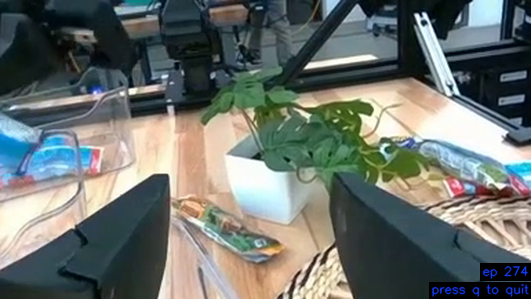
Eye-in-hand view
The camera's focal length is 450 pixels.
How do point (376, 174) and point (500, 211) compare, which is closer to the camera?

Looks like point (500, 211).

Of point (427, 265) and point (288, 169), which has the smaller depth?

Going with point (427, 265).

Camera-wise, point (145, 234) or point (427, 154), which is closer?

Point (145, 234) is closer.

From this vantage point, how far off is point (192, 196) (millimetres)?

Maybe 490 millimeters.

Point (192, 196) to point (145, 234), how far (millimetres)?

Somewhere around 415 millimeters.

